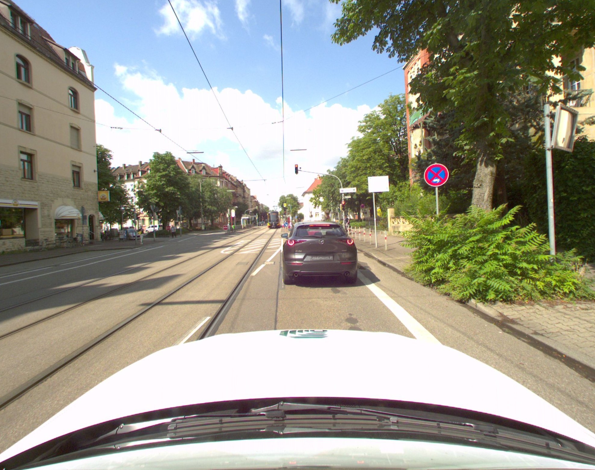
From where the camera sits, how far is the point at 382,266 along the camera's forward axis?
388 inches

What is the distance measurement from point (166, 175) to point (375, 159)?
3246 cm

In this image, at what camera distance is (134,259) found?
15.0 m

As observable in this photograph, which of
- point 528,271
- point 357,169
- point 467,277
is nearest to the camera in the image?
point 528,271

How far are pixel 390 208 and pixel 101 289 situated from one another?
18.3 metres

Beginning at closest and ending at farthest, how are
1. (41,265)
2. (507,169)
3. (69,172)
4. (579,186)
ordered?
(579,186) < (507,169) < (41,265) < (69,172)

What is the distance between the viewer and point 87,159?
27581 mm

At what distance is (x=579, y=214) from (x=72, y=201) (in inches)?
1276

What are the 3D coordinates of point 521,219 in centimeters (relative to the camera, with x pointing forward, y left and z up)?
(1296, -999, 71)

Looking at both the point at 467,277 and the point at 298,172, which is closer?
the point at 467,277

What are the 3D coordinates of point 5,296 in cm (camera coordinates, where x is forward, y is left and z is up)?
(753, 733, -151)

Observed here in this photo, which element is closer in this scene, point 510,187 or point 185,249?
point 510,187

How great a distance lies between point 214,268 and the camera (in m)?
10.1

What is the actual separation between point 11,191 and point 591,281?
29014 mm

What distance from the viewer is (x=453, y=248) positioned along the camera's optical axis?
20.5 feet

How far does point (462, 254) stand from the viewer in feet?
19.6

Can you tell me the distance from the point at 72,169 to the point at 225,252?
20.8 m

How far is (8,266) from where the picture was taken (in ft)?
48.5

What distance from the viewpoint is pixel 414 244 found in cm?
729

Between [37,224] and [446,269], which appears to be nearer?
[446,269]

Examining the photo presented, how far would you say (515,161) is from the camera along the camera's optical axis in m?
9.95

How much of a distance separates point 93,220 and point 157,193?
1653 cm

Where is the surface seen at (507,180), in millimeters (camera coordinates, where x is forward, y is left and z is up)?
(13781, -10040, 2584)
